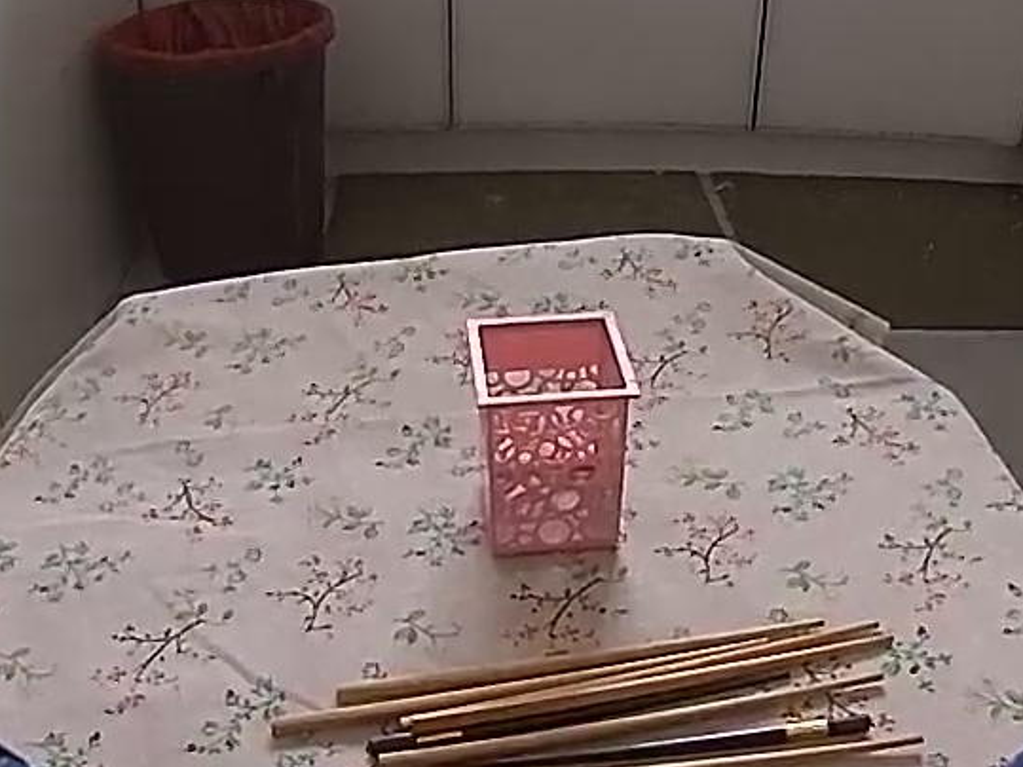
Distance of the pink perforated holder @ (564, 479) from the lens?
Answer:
about 0.59 m
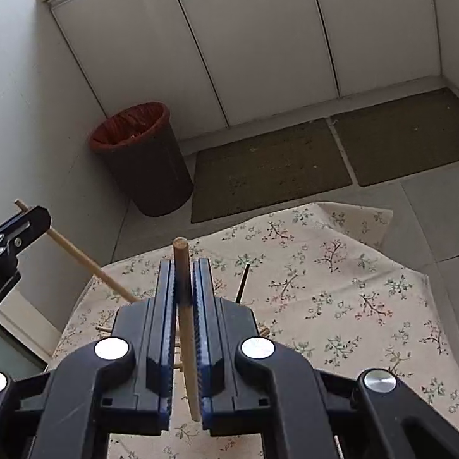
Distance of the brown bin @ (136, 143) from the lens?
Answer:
about 1.09 m
